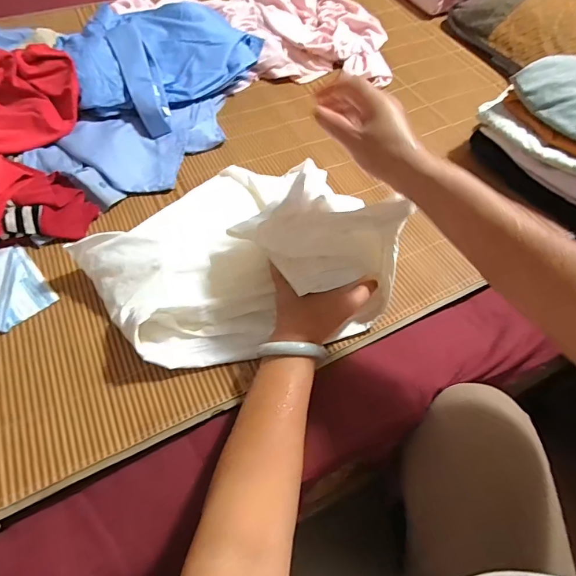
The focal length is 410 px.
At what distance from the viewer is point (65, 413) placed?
0.44 metres

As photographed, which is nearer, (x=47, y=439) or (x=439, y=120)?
(x=47, y=439)

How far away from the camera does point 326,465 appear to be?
0.46m

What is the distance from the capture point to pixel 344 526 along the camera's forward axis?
1.794 ft

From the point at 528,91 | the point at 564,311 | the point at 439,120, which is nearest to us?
the point at 564,311

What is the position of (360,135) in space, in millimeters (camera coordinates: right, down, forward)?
(67, -142, 373)

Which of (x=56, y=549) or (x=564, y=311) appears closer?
(x=564, y=311)

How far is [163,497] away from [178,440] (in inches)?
2.06

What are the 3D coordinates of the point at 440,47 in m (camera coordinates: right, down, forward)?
(0.343, -0.542, 0.894)

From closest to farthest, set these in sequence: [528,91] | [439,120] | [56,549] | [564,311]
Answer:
[564,311] < [56,549] < [528,91] < [439,120]

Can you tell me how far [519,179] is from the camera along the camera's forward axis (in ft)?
2.07

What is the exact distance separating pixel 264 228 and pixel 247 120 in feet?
1.19

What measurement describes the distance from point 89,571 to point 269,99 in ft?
2.49

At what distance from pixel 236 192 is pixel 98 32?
1.213ft

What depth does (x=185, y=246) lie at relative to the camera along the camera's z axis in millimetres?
527

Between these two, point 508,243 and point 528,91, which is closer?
point 508,243

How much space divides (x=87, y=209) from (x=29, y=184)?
78mm

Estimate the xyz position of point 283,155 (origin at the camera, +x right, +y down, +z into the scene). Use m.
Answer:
(-0.007, -0.223, 0.679)

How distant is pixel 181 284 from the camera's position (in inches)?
19.06

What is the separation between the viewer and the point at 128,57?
646 millimetres

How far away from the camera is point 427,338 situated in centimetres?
50.5

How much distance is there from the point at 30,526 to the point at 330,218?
0.43 metres

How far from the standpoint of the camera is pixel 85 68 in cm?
61.8
